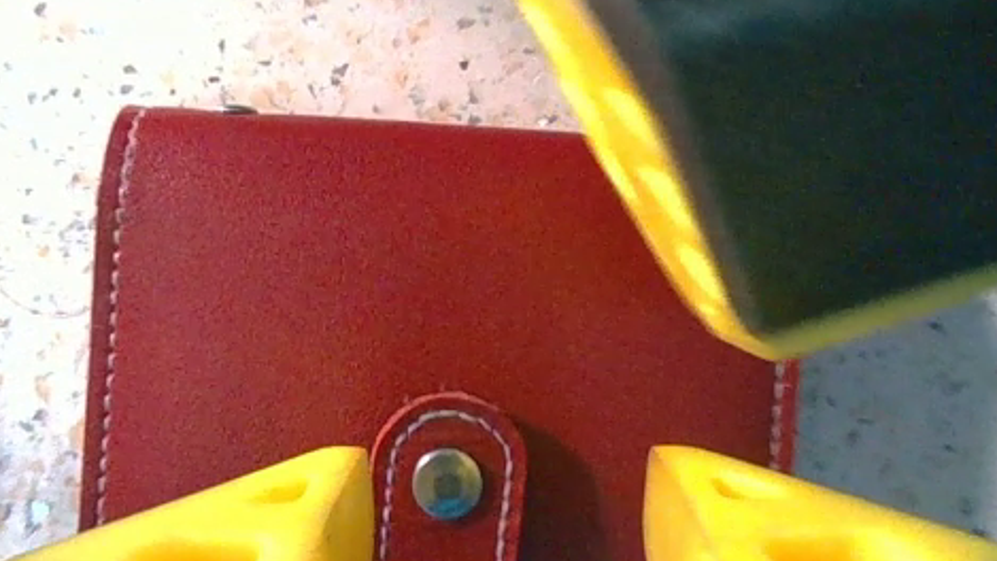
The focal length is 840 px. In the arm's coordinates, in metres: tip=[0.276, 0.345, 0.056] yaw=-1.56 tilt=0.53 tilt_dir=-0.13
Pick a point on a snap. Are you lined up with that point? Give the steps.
Snap: pixel (445, 479)
Spot straight below the gripper: (495, 439)
Gap right in the picture ≈ -0.006 m
Gap up in the picture ≈ -0.005 m
Picture right, in the arm's axes = (cos(yaw), sin(yaw)) = (cos(-1.56), sin(-1.56)) = (0.011, -1.000)
Picture up, in the arm's axes = (-sin(yaw), cos(yaw)) = (1.000, 0.011)
Move = gap right · picture right + gap up · picture up = -0.006 · (0.011, -1.000) + (-0.005) · (1.000, 0.011) = (-0.005, 0.006) m
Goal = tip + move = (0.276, 0.345) + (-0.005, 0.006) = (0.271, 0.351) m
Length of the move = √((-0.005)² + 0.006²) = 0.008 m
Lined up (within 0.02 m)? 0.008 < 0.02, so yes
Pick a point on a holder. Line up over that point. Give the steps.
Holder: pixel (345, 279)
Spot straight below the gripper: (495, 439)
Gap right in the picture ≈ -0.021 m
Gap up in the picture ≈ 0.022 m
Picture right, in the arm's axes = (cos(yaw), sin(yaw)) = (cos(-1.56), sin(-1.56)) = (0.011, -1.000)
Picture up, in the arm's axes = (-sin(yaw), cos(yaw)) = (1.000, 0.011)
Move = gap right · picture right + gap up · picture up = -0.021 · (0.011, -1.000) + 0.022 · (1.000, 0.011) = (0.022, 0.021) m
Goal = tip + move = (0.276, 0.345) + (0.022, 0.021) = (0.298, 0.366) m
Length of the move = √(0.022² + 0.021²) = 0.030 m
Lined up before moving (within 0.02 m)? 0.030 ≥ 0.02, so no
